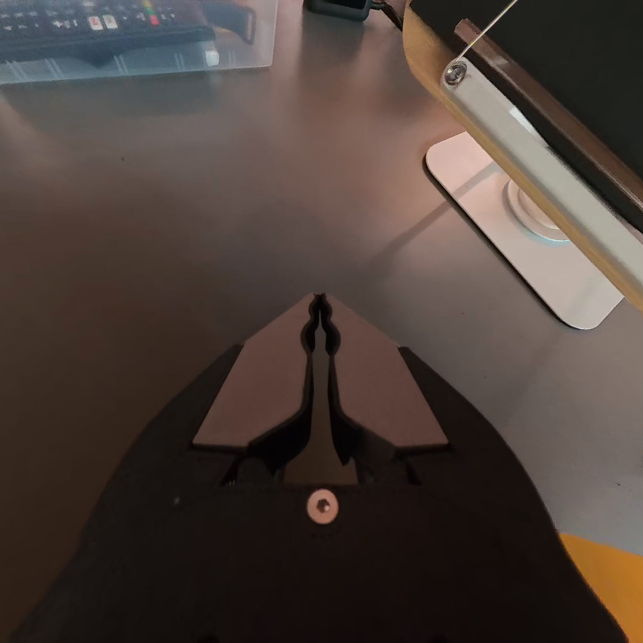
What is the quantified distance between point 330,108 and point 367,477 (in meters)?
0.325

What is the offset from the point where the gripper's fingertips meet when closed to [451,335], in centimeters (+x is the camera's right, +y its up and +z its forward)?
(10.3, -2.5, 5.8)

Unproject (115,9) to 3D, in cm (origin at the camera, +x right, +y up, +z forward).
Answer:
(-14.9, 22.5, 19.4)

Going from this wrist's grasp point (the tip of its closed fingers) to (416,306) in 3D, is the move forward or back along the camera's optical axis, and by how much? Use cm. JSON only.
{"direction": "forward", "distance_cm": 6.1}

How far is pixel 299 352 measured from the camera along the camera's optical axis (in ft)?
0.305

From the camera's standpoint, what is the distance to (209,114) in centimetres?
23.7

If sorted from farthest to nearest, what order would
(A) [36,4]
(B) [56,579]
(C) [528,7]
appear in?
(A) [36,4] → (C) [528,7] → (B) [56,579]

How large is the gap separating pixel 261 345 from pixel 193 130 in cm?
23.2

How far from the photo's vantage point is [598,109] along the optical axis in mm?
145

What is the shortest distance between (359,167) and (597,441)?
29.6cm

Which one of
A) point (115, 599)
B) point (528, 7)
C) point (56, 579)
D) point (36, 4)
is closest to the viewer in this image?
point (115, 599)

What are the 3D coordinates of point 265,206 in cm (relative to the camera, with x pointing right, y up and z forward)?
(-4.5, 9.3, 21.7)

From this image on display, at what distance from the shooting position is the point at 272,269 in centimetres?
20.0

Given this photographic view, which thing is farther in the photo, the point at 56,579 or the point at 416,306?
the point at 416,306

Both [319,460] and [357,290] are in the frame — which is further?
[357,290]

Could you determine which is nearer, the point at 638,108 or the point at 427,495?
the point at 427,495

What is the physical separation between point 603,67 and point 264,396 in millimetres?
232

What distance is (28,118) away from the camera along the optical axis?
0.661ft

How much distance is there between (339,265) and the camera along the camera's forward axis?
213mm

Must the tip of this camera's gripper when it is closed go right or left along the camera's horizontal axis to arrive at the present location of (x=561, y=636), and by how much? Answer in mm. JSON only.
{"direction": "right", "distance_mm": 33}

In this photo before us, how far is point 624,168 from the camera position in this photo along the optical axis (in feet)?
0.476

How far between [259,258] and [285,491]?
0.568 ft

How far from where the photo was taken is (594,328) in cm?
24.1

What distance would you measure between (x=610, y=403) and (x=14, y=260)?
441 mm

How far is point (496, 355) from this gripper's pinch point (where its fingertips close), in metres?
0.157

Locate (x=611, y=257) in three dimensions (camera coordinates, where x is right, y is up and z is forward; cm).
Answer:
(15.8, 3.5, 14.7)

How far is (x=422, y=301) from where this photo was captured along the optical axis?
216mm
